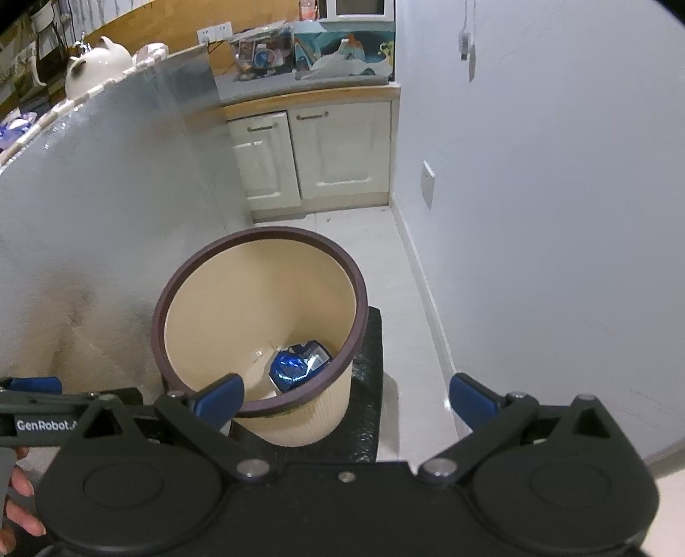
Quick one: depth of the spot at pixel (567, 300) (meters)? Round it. 0.32m.
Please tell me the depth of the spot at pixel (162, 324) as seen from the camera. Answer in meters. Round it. Roughly 0.32m from the viewpoint.
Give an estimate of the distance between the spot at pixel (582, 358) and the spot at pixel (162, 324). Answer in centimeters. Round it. Around 49cm.
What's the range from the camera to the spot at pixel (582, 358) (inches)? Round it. 11in from the camera.
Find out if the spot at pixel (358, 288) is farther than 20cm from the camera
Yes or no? Yes.
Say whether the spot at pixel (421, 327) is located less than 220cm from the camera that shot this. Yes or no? Yes.
